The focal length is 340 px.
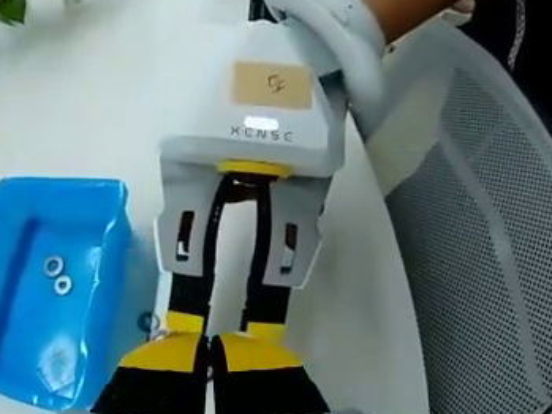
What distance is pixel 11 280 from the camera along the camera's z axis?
206 mm

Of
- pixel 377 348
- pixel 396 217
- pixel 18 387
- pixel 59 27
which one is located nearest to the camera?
pixel 18 387

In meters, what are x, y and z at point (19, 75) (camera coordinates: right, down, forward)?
(-0.401, -0.211, 0.387)

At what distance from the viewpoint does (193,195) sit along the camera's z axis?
0.537ft

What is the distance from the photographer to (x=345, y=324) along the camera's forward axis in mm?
240

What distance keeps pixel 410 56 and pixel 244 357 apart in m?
0.361

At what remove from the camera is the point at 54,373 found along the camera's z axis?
17.5cm

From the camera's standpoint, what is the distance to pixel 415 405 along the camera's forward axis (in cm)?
20.5

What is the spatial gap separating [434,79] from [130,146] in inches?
13.26

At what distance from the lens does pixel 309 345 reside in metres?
0.227

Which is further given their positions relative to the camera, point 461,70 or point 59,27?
point 59,27

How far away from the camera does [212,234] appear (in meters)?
0.173

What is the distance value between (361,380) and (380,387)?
0.017 m

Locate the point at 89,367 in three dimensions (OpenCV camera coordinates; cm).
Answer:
(-10.1, 9.5, 15.3)

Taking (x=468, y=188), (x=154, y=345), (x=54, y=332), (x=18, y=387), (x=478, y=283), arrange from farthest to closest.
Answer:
(x=468, y=188) → (x=478, y=283) → (x=54, y=332) → (x=18, y=387) → (x=154, y=345)

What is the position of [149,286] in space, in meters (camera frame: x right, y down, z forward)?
(-0.093, 0.062, 0.235)

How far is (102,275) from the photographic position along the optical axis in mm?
186

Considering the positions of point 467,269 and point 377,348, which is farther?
point 467,269

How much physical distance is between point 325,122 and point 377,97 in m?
0.027

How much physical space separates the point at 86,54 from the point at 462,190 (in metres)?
0.554

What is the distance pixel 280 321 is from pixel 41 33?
69.3 centimetres

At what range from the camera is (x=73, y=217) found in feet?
0.797

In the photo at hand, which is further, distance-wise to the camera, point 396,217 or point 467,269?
point 396,217
